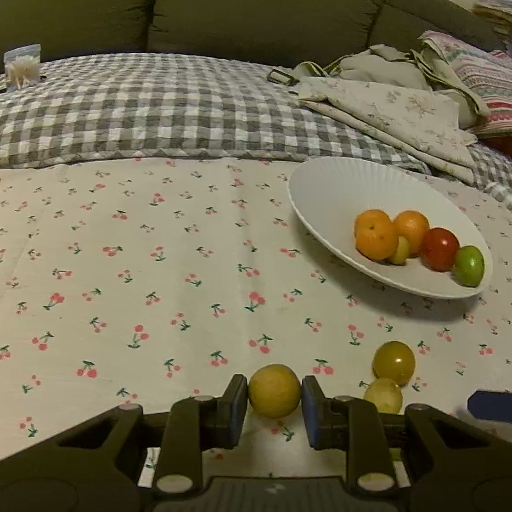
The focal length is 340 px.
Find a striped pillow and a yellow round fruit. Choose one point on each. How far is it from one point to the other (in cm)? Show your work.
Striped pillow: pixel (504, 91), depth: about 50.8 cm
Yellow round fruit: pixel (274, 390), depth: about 14.8 cm
Gap across the image: about 70.3 cm
Depth gap = 50.8 - 14.8 = 36.0 cm
Distance = sqrt(gap across the image^2 + depth gap^2) = sqrt(70.3^2 + 36.0^2) = 79.0 cm
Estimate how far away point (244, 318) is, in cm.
23.9
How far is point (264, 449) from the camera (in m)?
0.180
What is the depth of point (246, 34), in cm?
66.0
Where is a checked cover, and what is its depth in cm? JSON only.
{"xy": [141, 114], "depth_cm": 35.0}
